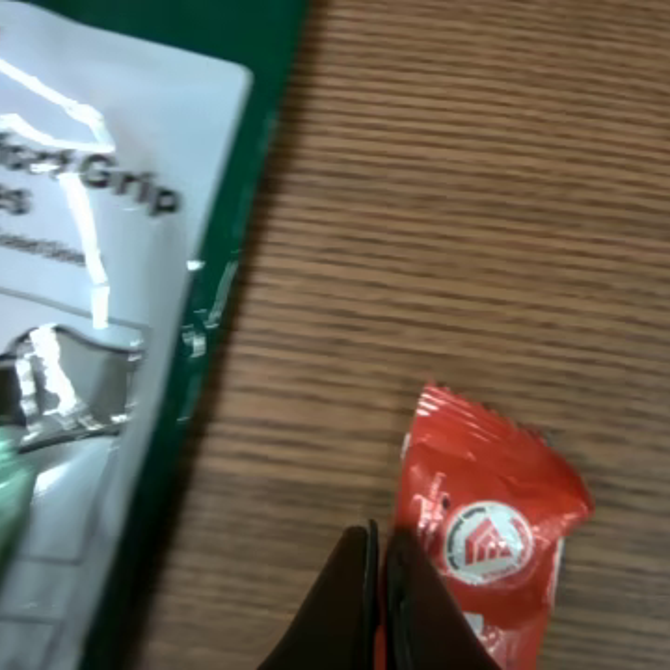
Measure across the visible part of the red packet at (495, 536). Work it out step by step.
Physical size ≈ 2.8 cm
Edge pixels: (397, 500), (559, 560)
Size in the image = √((559 - 397)² + (560 - 500)²) = 173 px
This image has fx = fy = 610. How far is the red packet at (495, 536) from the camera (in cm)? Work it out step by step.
Depth = focal length × physical size / size in the image = 610 × 2.8 / 173 = 9.9 cm
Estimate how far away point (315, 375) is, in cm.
10.9
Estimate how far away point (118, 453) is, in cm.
9.7
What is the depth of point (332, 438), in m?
0.109
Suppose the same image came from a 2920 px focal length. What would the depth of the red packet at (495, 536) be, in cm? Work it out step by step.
Depth = focal length × physical size / size in the image = 2920 × 2.8 / 173 = 47.3 cm
